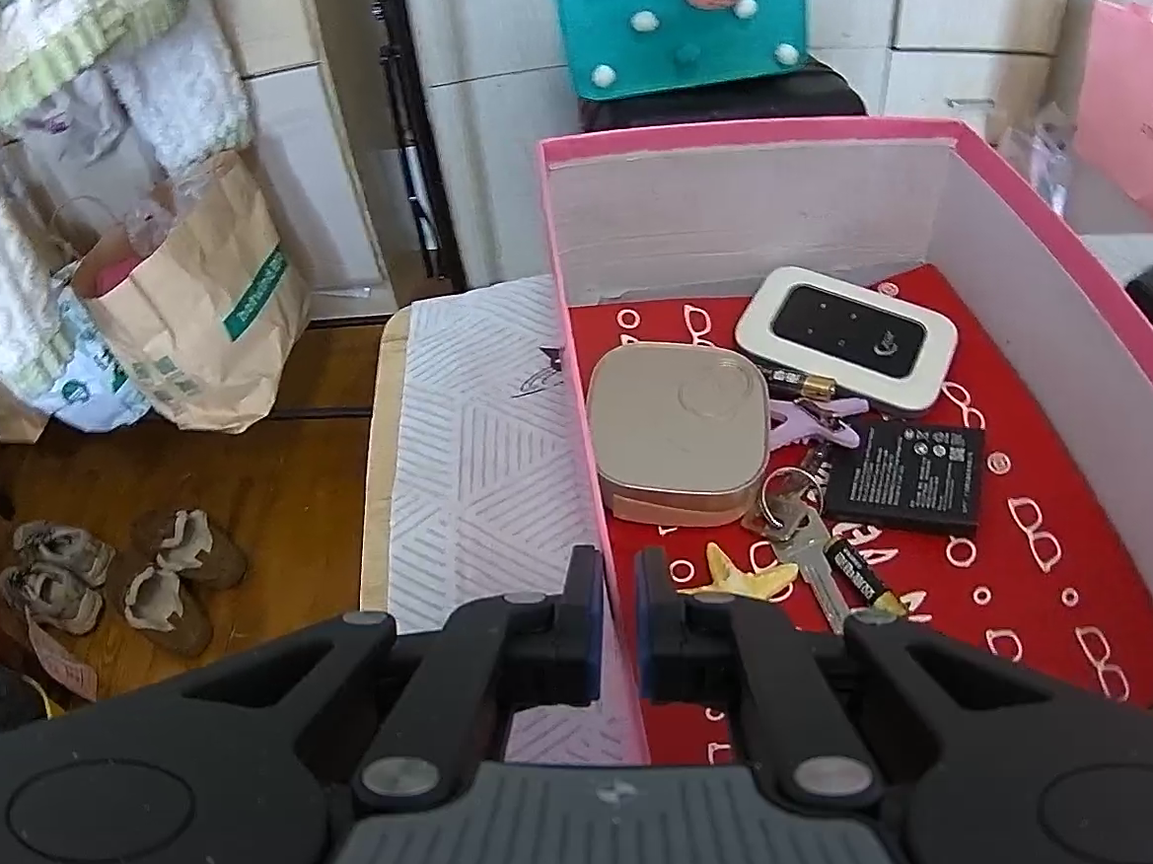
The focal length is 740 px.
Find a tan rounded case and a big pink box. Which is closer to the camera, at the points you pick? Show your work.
Tan rounded case: pixel (679, 435), depth ≈ 28.6 cm
Big pink box: pixel (1124, 334), depth ≈ 23.0 cm
Compare the depths: 23.0 < 28.6
Answer: big pink box
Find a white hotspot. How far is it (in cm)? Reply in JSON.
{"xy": [847, 337], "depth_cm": 33.0}
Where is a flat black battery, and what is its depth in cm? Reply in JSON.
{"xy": [906, 477], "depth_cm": 27.8}
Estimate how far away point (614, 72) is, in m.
0.817
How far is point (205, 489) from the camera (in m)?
1.151
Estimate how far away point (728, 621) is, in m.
0.102
